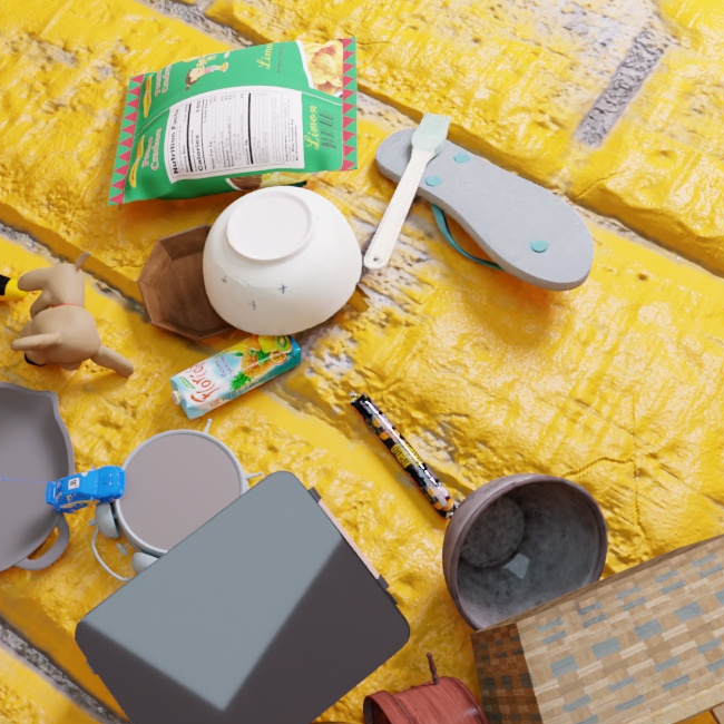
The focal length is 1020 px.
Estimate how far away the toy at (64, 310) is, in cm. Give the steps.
Opposite edges: (79, 256), (78, 366)
Physical span across the line of sight ≈ 10.6 cm
Span in the image = √((79 − 78)² + (366 − 256)²) = 110 px
Distance = focal length × physical span / span in the image = 1020 × 10.6 / 110 = 98.3 cm
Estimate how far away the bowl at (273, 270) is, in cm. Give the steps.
Opposite edges: (202, 260), (362, 260)
Physical span across the line of sight ≈ 15.0 cm
Span in the image = 362 − 202 = 160 px
Distance = focal length × physical span / span in the image = 1020 × 15.0 / 160 = 95.6 cm
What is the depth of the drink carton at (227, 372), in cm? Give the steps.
Opposite edges: (175, 401), (295, 339)
Physical span across the line of sight ≈ 12.8 cm
Span in the image = √((295 − 175)² + (401 − 339)²) = 135 px
Distance = focal length × physical span / span in the image = 1020 × 12.8 / 135 = 96.7 cm
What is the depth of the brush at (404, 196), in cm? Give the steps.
Opposite edges: (439, 114), (367, 269)
Physical span across the line of sight ≈ 17.1 cm
Span in the image = √((439 − 367)² + (269 − 114)²) = 171 px
Distance = focal length × physical span / span in the image = 1020 × 17.1 / 171 = 102.0 cm
